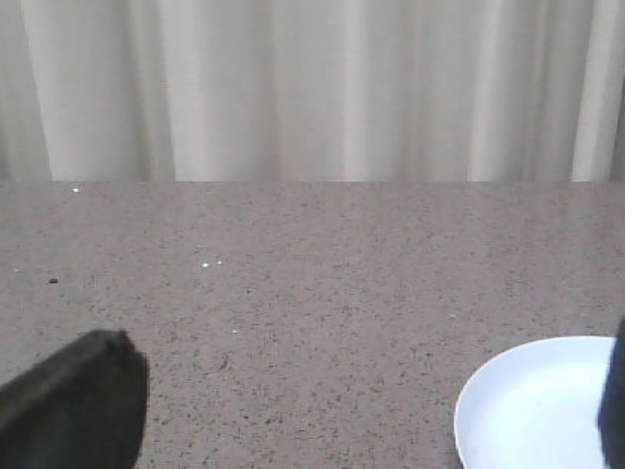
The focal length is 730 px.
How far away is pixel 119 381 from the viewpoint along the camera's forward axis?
9.7cm

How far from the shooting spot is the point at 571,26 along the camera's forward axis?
69.2 cm

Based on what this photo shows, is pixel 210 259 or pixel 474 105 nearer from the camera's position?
pixel 210 259

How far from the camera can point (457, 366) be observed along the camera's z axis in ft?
1.542

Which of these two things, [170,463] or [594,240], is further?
[594,240]

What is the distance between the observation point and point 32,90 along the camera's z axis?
2.477 feet

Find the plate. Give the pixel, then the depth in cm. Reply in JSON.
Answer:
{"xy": [547, 450], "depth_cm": 39.9}

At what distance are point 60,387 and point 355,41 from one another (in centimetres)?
64.5

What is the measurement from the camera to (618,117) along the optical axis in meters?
0.719

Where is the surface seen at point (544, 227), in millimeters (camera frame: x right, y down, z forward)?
(208, -7, 644)

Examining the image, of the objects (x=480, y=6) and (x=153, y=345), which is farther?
(x=480, y=6)

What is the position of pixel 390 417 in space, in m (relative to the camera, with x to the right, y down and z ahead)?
(0.046, 0.107, 0.430)

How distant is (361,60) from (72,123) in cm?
29.7

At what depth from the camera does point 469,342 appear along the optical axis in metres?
0.494

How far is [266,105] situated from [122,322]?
301 mm

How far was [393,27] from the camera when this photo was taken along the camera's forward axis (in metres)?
0.697

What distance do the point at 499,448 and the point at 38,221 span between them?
1.565 feet

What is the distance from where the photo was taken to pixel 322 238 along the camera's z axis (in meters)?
0.640
